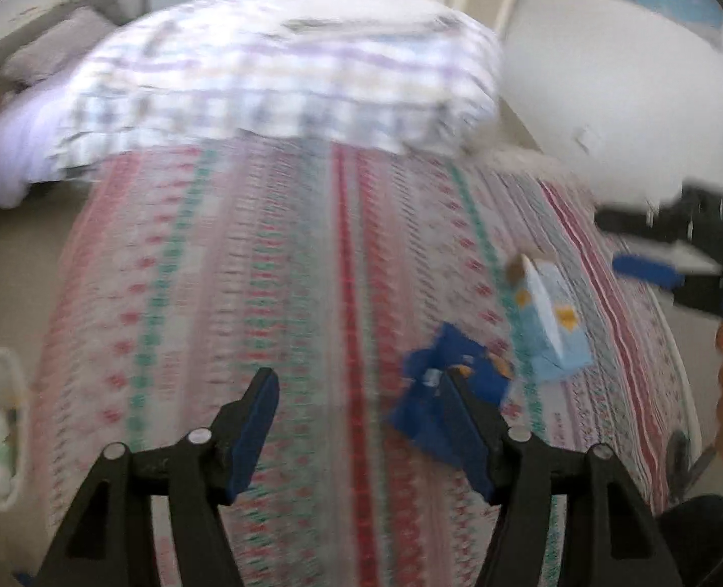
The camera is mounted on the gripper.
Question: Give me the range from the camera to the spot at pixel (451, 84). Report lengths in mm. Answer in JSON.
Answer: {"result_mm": 259}

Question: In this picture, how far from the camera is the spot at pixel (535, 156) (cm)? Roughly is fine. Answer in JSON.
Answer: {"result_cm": 45}

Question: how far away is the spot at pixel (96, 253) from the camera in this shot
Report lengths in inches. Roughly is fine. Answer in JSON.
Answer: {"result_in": 9}

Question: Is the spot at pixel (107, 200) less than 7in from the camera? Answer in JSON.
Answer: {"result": false}

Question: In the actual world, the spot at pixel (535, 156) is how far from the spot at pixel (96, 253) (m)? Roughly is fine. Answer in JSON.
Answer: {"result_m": 0.66}

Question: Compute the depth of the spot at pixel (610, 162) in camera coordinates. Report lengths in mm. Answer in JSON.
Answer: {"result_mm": 672}

